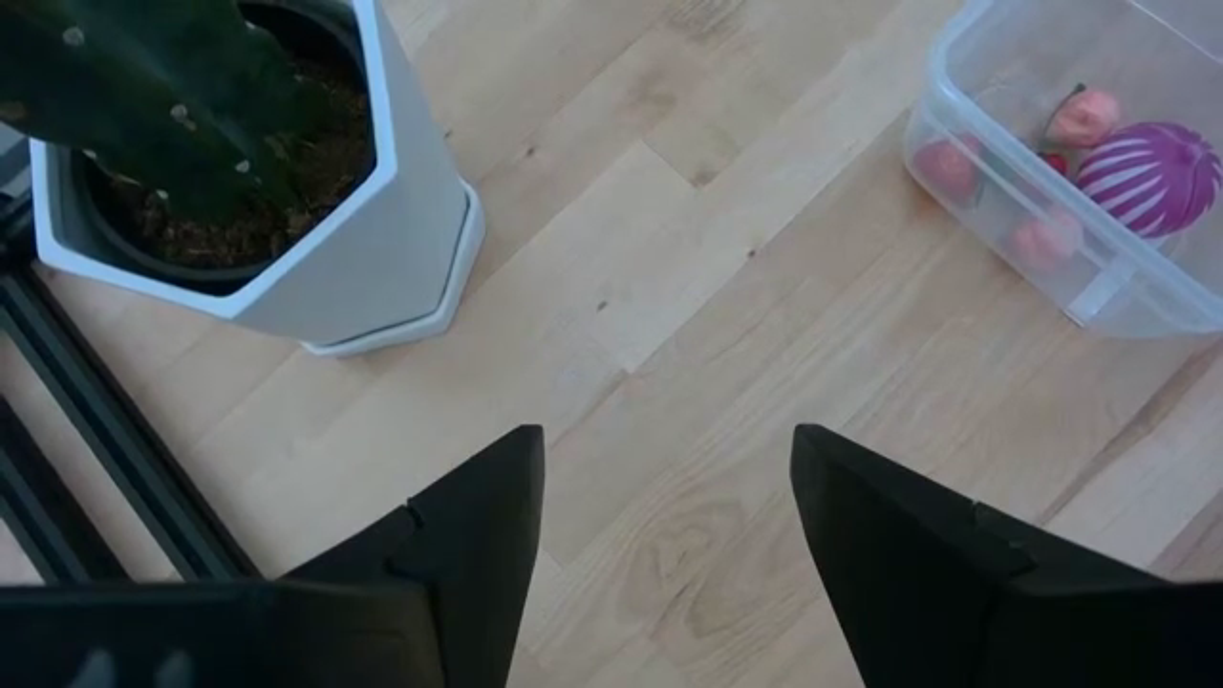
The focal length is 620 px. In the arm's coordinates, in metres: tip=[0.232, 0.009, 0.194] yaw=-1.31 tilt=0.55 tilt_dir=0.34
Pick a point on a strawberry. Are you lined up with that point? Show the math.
Strawberry: at (944, 169)
Spot straight below the gripper: (657, 468)
Error right in the picture ≈ 0.140 m
Error up in the picture ≈ 0.141 m
Picture right, in the arm's axes = (cos(yaw), sin(yaw)) = (cos(-1.31), sin(-1.31)) = (0.258, -0.966)
Picture up, in the arm's axes = (-sin(yaw), cos(yaw)) = (0.966, 0.258)
Move = error right * picture right + error up * picture up = 0.140 * (0.258, -0.966) + 0.141 * (0.966, 0.258) = (0.172, -0.099) m
New position = tip + move = (0.232, 0.009) + (0.172, -0.099) = (0.404, -0.090) m
Distance to move = sqrt(0.172^2 + (-0.099)^2) = 0.198 m
Lined up (within 0.02 m)? 0.198 >= 0.02, so no
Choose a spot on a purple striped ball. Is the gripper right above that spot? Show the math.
Purple striped ball: at (1153, 171)
Spot straight below the gripper: (657, 468)
Error right in the picture ≈ 0.229 m
Error up in the picture ≈ 0.133 m
Picture right, in the arm's axes = (cos(yaw), sin(yaw)) = (cos(-1.31), sin(-1.31)) = (0.258, -0.966)
Picture up, in the arm's axes = (-sin(yaw), cos(yaw)) = (0.966, 0.258)
Move = error right * picture right + error up * picture up = 0.229 * (0.258, -0.966) + 0.133 * (0.966, 0.258) = (0.188, -0.187) m
New position = tip + move = (0.232, 0.009) + (0.188, -0.187) = (0.420, -0.178) m
Distance to move = sqrt(0.188^2 + (-0.187)^2) = 0.265 m
Lined up (within 0.02 m)? 0.265 >= 0.02, so no
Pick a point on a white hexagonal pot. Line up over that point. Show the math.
White hexagonal pot: at (358, 293)
Spot straight below the gripper: (657, 468)
Error right in the picture ≈ -0.124 m
Error up in the picture ≈ 0.070 m
Picture right, in the arm's axes = (cos(yaw), sin(yaw)) = (cos(-1.31), sin(-1.31)) = (0.258, -0.966)
Picture up, in the arm's axes = (-sin(yaw), cos(yaw)) = (0.966, 0.258)
Move = error right * picture right + error up * picture up = -0.124 * (0.258, -0.966) + 0.070 * (0.966, 0.258) = (0.036, 0.138) m
New position = tip + move = (0.232, 0.009) + (0.036, 0.138) = (0.268, 0.147) m
Distance to move = sqrt(0.036^2 + 0.138^2) = 0.143 m
Lined up before moving (within 0.02 m)? 0.143 >= 0.02, so no
